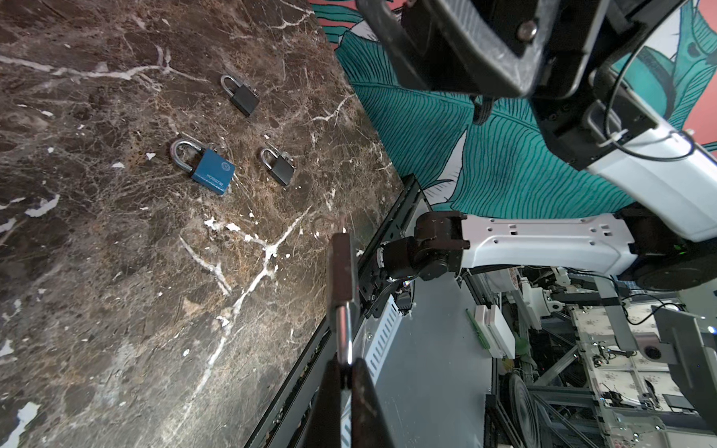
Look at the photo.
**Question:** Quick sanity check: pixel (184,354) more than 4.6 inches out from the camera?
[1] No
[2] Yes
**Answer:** 2

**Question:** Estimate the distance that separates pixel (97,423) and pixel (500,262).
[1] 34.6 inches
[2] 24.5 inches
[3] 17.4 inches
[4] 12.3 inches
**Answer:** 3

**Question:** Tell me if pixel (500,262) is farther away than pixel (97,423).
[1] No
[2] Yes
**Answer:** 2

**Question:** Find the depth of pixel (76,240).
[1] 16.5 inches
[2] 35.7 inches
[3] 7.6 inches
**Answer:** 3

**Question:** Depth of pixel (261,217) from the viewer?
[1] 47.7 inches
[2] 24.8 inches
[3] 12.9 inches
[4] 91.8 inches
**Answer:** 3

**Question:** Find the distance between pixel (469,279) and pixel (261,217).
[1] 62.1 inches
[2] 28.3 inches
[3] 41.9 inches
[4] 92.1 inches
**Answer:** 2

